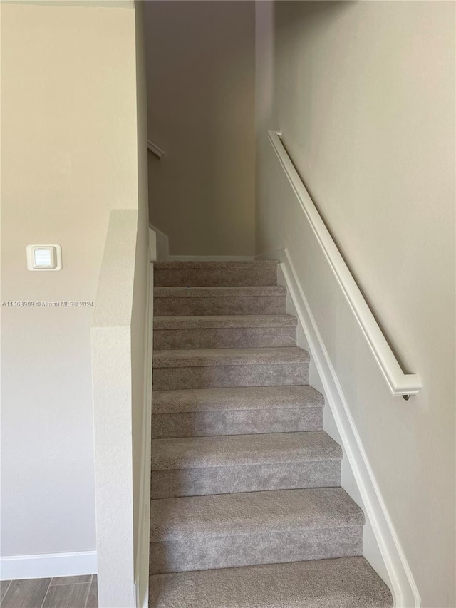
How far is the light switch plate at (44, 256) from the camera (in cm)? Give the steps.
Edge pixels: (26, 257), (61, 257)
Real size ≈ 16.1 cm
Size in the image = 61 - 26 = 35 px
Focal length ≈ 440 px
Depth = focal length * real size / size in the image = 440 * 16.1 / 35 = 202.4 cm
